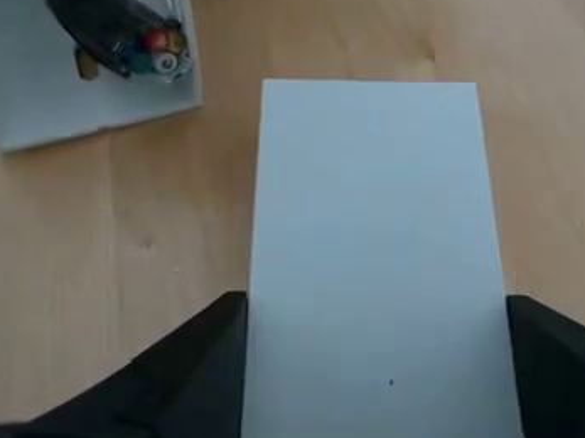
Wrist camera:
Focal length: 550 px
How far does the spot at 128,130 sit from the spot at 176,433, in m? Return JSON.
Answer: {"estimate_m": 0.104}
At what distance from the camera does the spot at 257,53 appear, in m? Return JSON.
Answer: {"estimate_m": 0.166}
How far back from the lens is the spot at 41,115, in m? Return JSON.
Answer: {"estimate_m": 0.153}
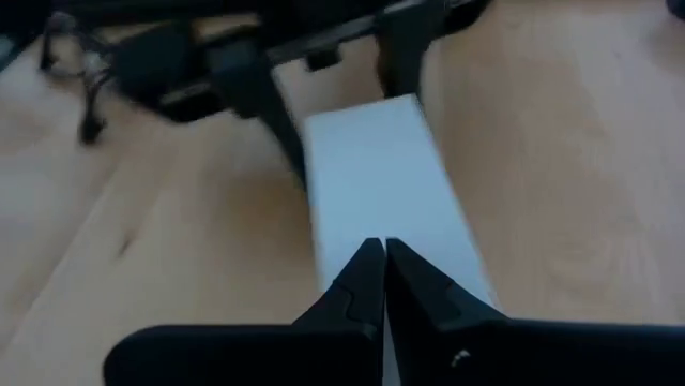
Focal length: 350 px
How far does the spot at 660,157 sit from the spot at 148,101, in m? Return JSON.
Answer: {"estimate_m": 0.234}
At what distance from the camera does the spot at 11,235 appear, in m? Return JSON.
Answer: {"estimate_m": 0.212}
How far back from the lens is the spot at 172,63, in m? Return JSON.
Answer: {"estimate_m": 0.146}
